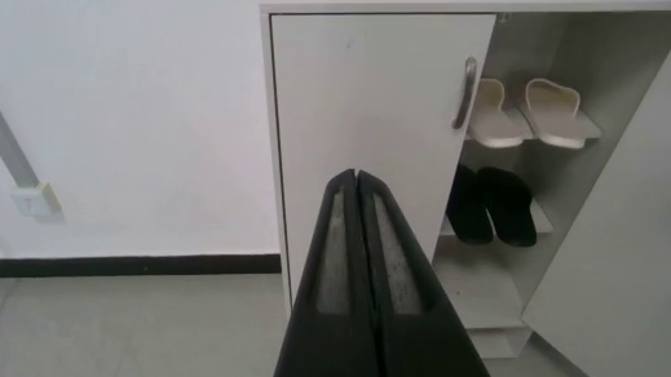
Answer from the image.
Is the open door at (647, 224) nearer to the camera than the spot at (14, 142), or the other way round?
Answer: The open door at (647, 224)
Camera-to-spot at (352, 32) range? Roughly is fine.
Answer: 52 centimetres
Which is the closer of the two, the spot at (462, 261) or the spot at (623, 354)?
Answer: The spot at (623, 354)
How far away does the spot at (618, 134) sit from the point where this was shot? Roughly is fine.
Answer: 71 centimetres
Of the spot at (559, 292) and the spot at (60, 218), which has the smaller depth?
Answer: The spot at (559, 292)
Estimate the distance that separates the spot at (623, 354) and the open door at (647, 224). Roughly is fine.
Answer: 28 centimetres
